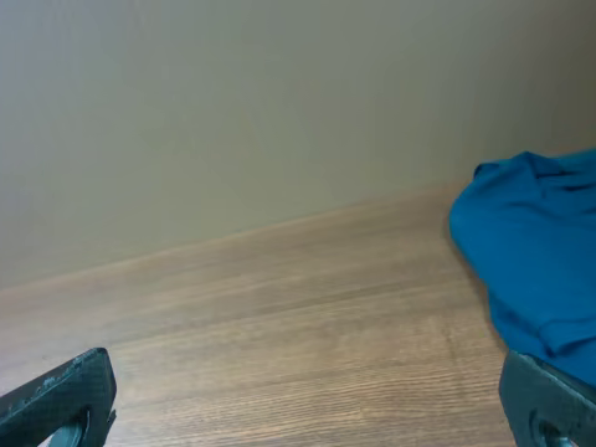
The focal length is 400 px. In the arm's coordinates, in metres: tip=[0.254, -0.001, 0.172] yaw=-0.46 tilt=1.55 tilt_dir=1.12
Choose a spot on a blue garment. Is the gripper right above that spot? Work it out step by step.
Blue garment: at (584, 231)
Spot straight below the gripper: below the picture
Offset right in the picture ≈ 0.216 m
Offset up in the picture ≈ 0.267 m
Picture right, in the arm's axes = (cos(yaw), sin(yaw)) = (cos(-0.46), sin(-0.46)) = (0.896, -0.444)
Picture up, in the arm's axes = (-sin(yaw), cos(yaw)) = (0.444, 0.896)
Move = offset right · picture right + offset up · picture up = 0.216 · (0.896, -0.444) + 0.267 · (0.444, 0.896) = (0.312, 0.143) m
New position = tip + move = (0.254, -0.001) + (0.312, 0.143) = (0.566, 0.142) m
Distance to move = √(0.312² + 0.143²) = 0.343 m
Lined up (within 0.02 m)? 0.343 ≥ 0.02, so no
